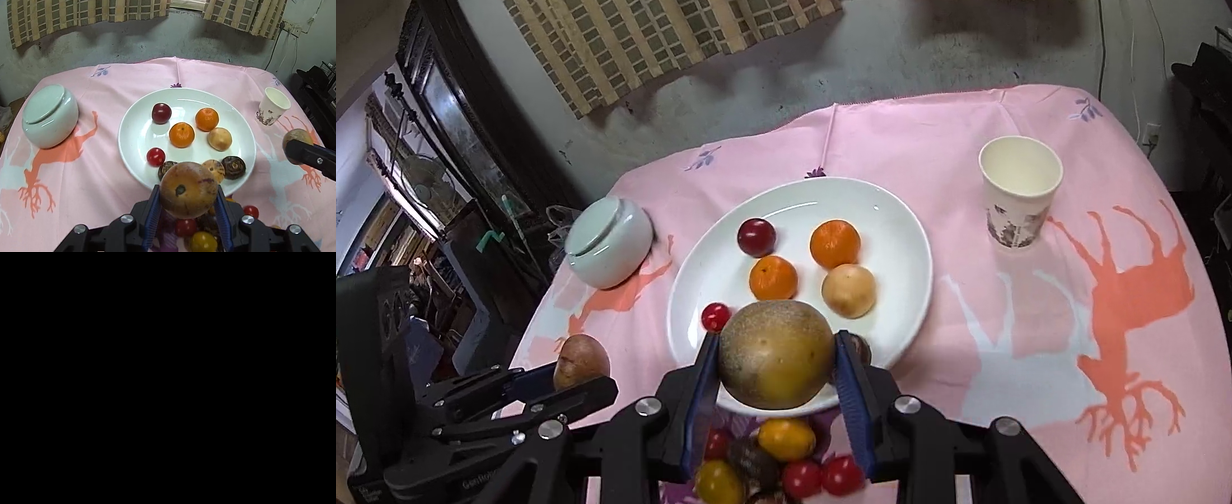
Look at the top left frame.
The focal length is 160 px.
What width must the gripper clear to close on the cherry tomato seen at <155, 156>, in centimeters? Roughly is fine.
about 3 centimeters
Which sits further from the lens, the counter seen at <134, 80> or the pale green jar seen at <50, 115>?
the counter
Please check if the dark red plum seen at <161, 113>'s width goes beyond 1.5 centimeters. True or false?
true
the tan round fruit seen at <220, 138> how wide
I need it in centimeters. Roughly is fine.
about 5 centimeters
